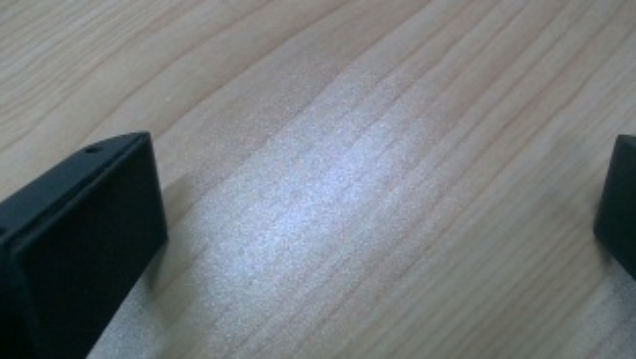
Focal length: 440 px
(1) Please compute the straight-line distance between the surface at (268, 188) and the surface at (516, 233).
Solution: ~55 mm.
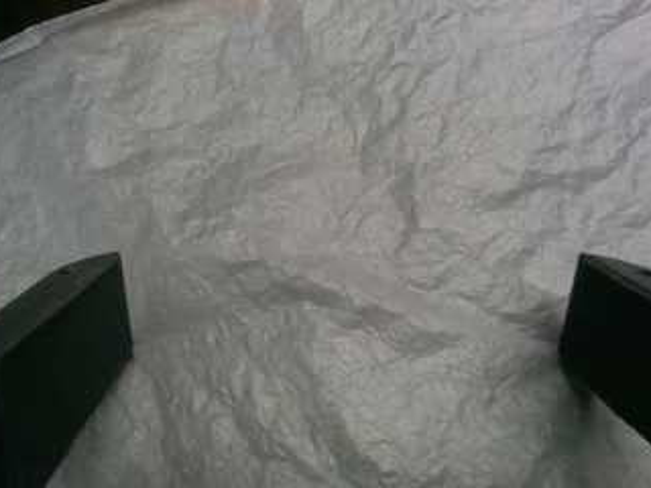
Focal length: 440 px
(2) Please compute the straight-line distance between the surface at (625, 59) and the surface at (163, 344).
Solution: ~197 mm.
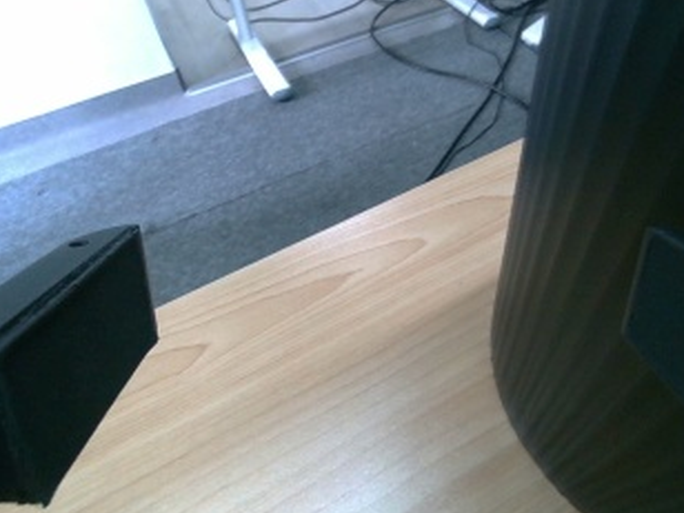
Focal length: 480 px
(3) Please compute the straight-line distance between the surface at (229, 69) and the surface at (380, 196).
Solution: ~758 mm.
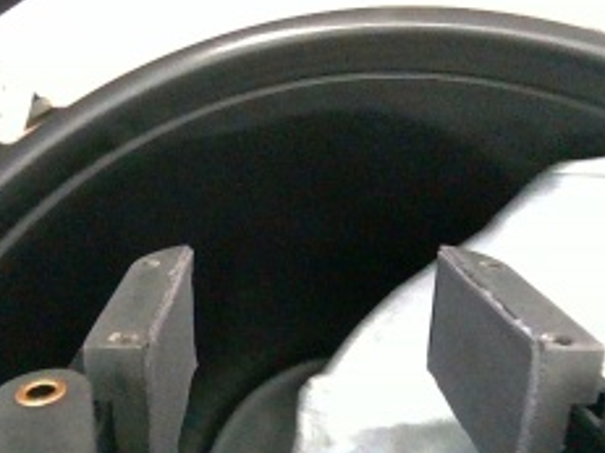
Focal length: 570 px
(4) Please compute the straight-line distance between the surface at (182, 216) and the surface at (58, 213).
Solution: ~40 mm.
